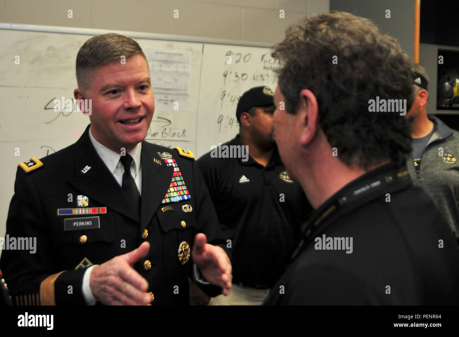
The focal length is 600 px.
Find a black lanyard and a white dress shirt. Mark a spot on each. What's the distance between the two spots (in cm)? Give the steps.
Black lanyard: pixel (352, 200), depth ≈ 107.5 cm
White dress shirt: pixel (118, 175), depth ≈ 145.3 cm
Offset in the image plane ≈ 49.4 cm
Depth offset = 145.3 - 107.5 = 37.8 cm
Distance = sqrt(offset in the image plane^2 + depth offset^2) = sqrt(49.4^2 + 37.8^2) = 62.2 cm
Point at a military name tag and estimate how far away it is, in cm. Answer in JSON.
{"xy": [81, 223], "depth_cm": 139.1}
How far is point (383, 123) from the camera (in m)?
1.132
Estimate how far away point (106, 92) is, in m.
1.407
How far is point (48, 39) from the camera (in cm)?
193.8
